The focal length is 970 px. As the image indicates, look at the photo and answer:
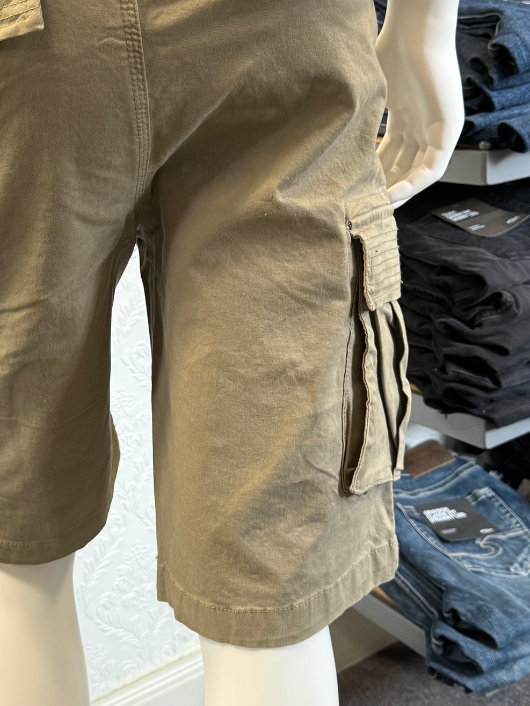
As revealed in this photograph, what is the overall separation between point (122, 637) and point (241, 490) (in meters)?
0.87

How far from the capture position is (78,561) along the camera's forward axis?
1.31m

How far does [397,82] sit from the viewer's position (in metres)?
0.76

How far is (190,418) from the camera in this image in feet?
2.07

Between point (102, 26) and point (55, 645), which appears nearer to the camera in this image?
point (102, 26)

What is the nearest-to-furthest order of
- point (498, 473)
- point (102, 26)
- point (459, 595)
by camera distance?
point (102, 26) → point (459, 595) → point (498, 473)

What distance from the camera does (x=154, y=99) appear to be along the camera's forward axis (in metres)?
0.55

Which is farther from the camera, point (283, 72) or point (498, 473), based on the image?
point (498, 473)

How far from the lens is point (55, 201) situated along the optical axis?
1.84ft

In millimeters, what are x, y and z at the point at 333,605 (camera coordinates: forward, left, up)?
(661, -44, -165)

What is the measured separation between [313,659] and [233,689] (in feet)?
0.19

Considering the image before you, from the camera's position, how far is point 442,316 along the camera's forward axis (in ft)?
4.22

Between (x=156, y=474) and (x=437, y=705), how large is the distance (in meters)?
1.00

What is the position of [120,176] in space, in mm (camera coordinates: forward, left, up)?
(575, 88, 107)

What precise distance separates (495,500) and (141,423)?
2.08 feet

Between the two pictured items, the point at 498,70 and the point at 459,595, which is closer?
the point at 498,70

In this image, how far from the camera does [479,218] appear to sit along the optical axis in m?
1.37

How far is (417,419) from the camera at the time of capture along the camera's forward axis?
1342mm

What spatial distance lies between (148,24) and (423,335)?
85cm

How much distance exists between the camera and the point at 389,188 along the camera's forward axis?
2.66 feet

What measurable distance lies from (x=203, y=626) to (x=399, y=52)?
1.47 feet

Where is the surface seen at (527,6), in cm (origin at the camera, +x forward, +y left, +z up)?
(122, -33, 44)

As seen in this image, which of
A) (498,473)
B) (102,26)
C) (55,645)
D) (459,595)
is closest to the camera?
(102,26)
